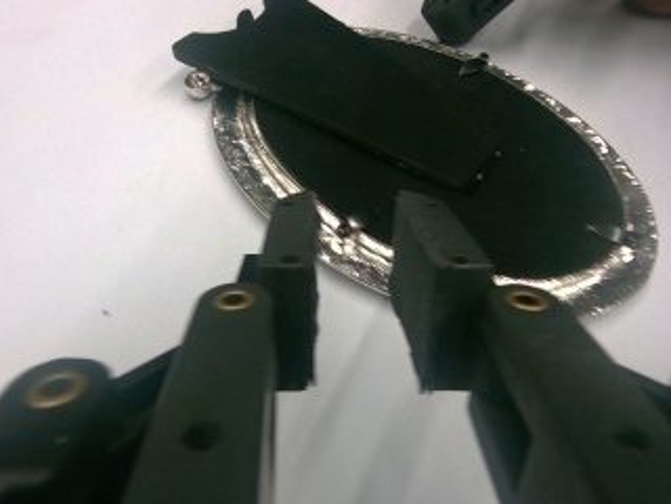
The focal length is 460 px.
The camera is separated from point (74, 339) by 5.2 inches.
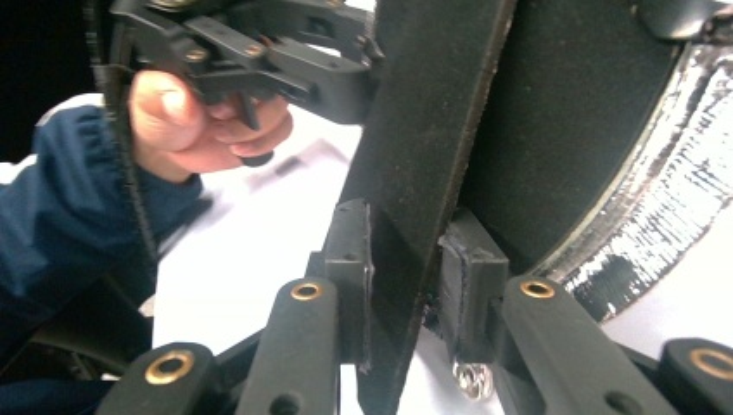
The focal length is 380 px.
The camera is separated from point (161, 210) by 11.6 inches.
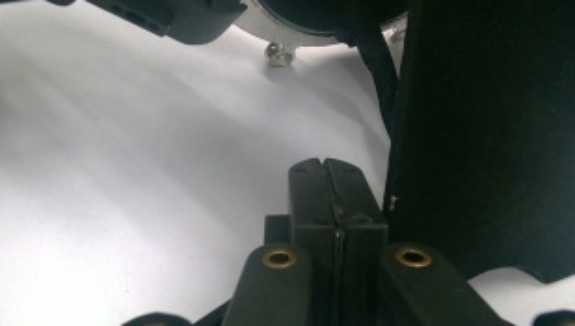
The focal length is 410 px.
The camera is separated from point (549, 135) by 4.4 inches.
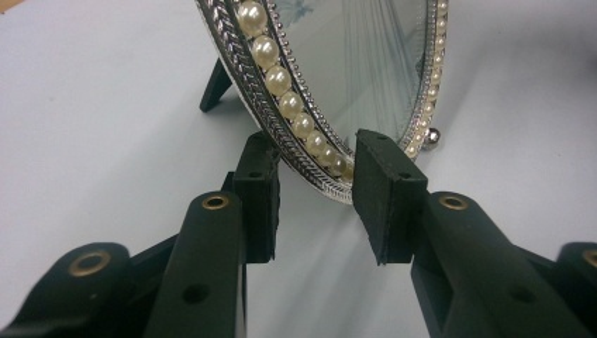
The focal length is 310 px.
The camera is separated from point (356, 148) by 4.0 inches.
